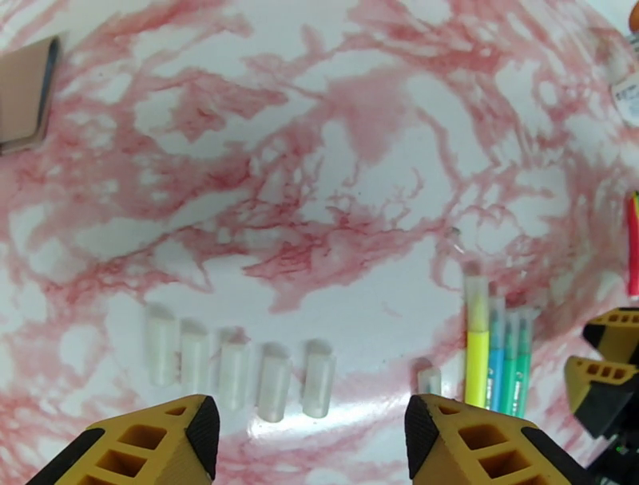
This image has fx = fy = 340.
Prompt: From this vantage point, how far off is the spot at 346,18 in centimetres?
Response: 18.5

Prompt: If I'm looking through this camera, how far away is the spot at 268,467 in centimetres?
Response: 17.8

Prompt: Which is closer to where the photo was taken from, the spot at 474,37 or the spot at 419,469?
Response: spot at 419,469

Prompt: Compute the depth of the spot at 230,404 in camera coordinates. In centimetres, please.
Response: 17.4

Prompt: Estimate the camera's range to the spot at 531,325. In centimetres, please.
Response: 21.5

Prompt: What distance separates the spot at 180,332 from the camera in centimetres?
Response: 16.9

Prompt: Estimate the true distance between the spot at 180,332 and the spot at 474,37. In centimetres, please.
Response: 29.5

Prompt: Determine the distance from the spot at 419,469 to the spot at 268,467. In centimetres, please.
Response: 14.1

